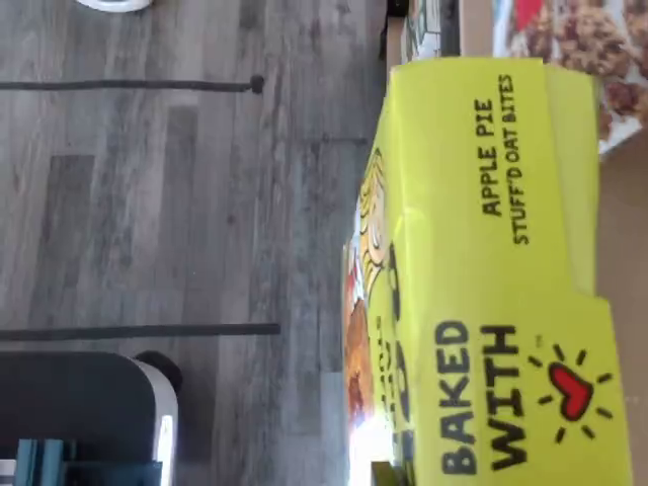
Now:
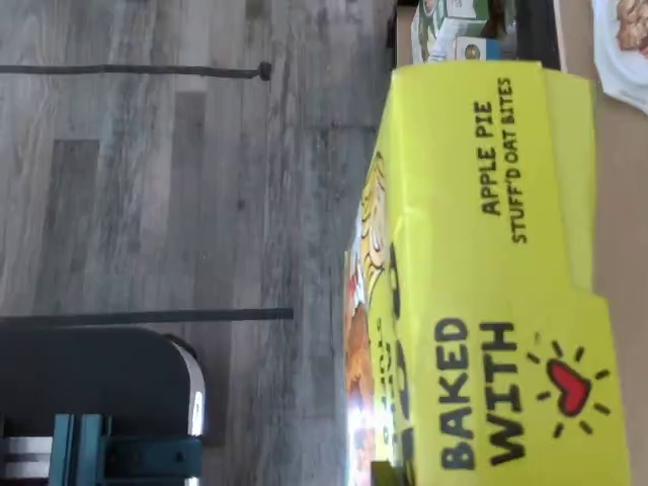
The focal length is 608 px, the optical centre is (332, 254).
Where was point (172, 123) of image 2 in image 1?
[165, 137]
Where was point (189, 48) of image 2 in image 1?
[183, 61]
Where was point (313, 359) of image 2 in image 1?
[299, 375]
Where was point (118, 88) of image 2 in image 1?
[113, 103]
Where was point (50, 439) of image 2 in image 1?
[13, 462]
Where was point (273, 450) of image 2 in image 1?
[258, 465]
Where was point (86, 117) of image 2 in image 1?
[82, 133]
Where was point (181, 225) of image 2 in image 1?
[172, 240]
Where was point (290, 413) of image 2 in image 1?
[275, 429]
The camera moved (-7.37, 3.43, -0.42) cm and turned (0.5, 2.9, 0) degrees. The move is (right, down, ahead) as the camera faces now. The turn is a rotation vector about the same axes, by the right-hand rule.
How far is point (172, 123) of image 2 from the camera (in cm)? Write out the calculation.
Match in image 1: (165, 137)
Lens distortion: small
With the camera's turn undone = (165, 137) rotated by (-0.5, -2.9, 0) degrees = (132, 141)
Shift in x = 132 − 172 = -40 px
Pixels from centre = 132 − 332 = -200 px
Depth = (focal length × move right − pixels from centre × move ahead) / shift = (608 × (-7.37) − (-200) × (-0.42)) / (-40) = (-4480.96 − 84) / (-40) = -4564.96 / (-40) = 114.1 cm
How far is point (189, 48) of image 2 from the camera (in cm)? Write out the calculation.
Match in image 1: (183, 61)
Lens distortion: small
With the camera's turn undone = (183, 61) rotated by (-0.5, -2.9, 0) degrees = (150, 64)
Shift in x = 150 − 189 = -39 px
Pixels from centre = 150 − 332 = -182 px
Depth = (focal length × move right − pixels from centre × move ahead) / shift = (608 × (-7.37) − (-182) × (-0.42)) / (-39) = (-4480.96 − 76.44) / (-39) = -4557.4 / (-39) = 116.9 cm
